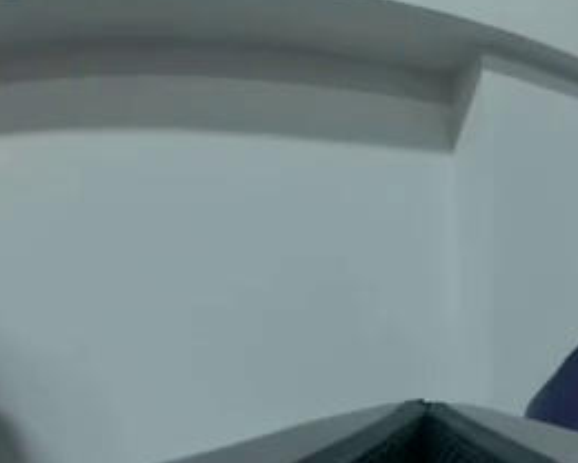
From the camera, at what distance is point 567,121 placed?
416mm

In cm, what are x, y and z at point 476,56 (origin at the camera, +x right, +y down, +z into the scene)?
(27.5, -28.6, 43.6)

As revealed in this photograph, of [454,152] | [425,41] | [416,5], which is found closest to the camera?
[416,5]

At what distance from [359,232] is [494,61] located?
353 millimetres

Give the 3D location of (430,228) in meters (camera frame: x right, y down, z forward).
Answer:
(0.227, -0.006, 0.515)

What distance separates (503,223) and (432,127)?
0.719 ft

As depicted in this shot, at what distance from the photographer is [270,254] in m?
0.520

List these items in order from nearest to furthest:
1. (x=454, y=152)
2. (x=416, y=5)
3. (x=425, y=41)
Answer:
(x=416, y=5) < (x=425, y=41) < (x=454, y=152)

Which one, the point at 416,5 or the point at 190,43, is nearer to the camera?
the point at 416,5

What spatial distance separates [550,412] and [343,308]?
391 mm

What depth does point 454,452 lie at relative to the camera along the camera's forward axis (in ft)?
0.250

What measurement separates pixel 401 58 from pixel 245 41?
0.257 metres

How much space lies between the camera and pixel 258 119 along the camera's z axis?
1.758 ft

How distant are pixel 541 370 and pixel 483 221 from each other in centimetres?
25.5

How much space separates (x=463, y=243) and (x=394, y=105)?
26.3 cm

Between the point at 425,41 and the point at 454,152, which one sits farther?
the point at 454,152

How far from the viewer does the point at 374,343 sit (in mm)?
504

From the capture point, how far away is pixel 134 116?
54.3 centimetres

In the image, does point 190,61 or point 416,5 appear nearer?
point 416,5

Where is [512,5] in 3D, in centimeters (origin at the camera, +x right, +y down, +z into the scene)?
(30.7, -35.7, 37.4)

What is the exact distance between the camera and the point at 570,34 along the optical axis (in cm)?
36.8

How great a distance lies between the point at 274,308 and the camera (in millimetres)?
515

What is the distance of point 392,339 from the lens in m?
0.504
